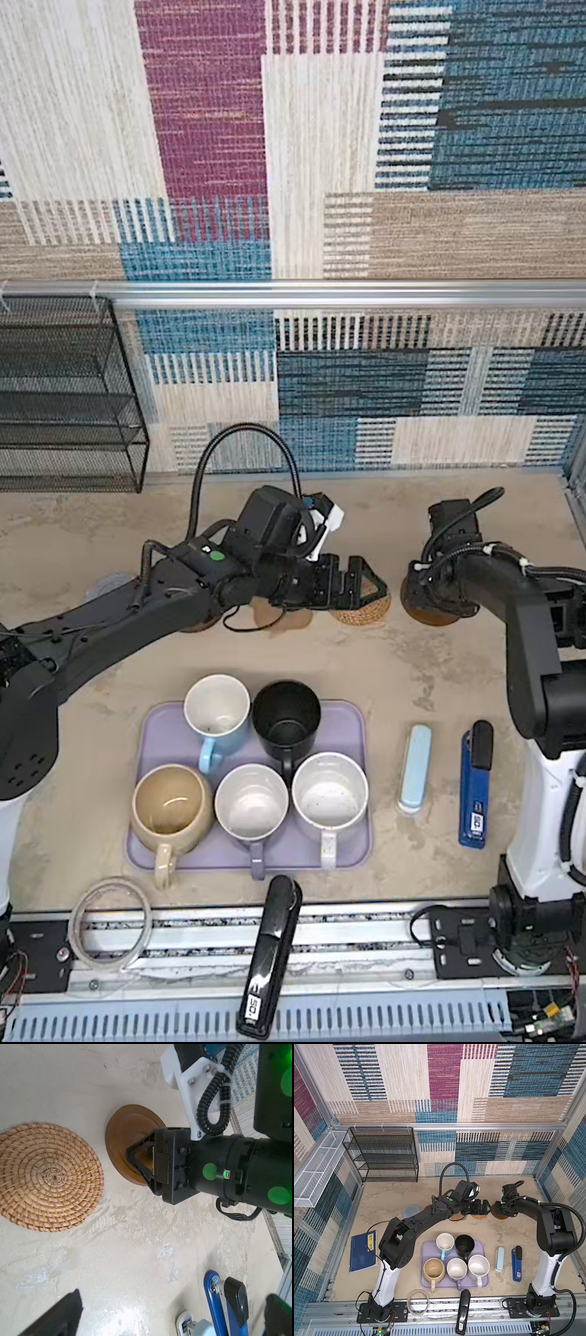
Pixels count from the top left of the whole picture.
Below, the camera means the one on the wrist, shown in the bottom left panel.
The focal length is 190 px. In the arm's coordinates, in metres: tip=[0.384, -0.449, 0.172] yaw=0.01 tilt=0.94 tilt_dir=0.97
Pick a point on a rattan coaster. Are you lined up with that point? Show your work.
Rattan coaster: at (42, 1176)
Going straight down, the gripper lands at: (84, 1276)
Offset right in the picture ≈ -0.053 m
Offset up in the picture ≈ 0.094 m
Picture right, in the arm's axes = (cos(yaw), sin(yaw)) = (cos(0.01), sin(0.01)) = (1.000, 0.010)
Picture up, in the arm's axes = (-sin(yaw), cos(yaw)) = (-0.010, 1.000)
Move = offset right * picture right + offset up * picture up = -0.053 * (1.000, 0.010) + 0.094 * (-0.010, 1.000) = (-0.054, 0.093) m
New position = tip + move = (0.384, -0.449) + (-0.054, 0.093) = (0.330, -0.356) m
Length of the move = sqrt((-0.054)^2 + 0.093^2) = 0.108 m
Lined up (within 0.02 m)? 0.108 >= 0.02, so no
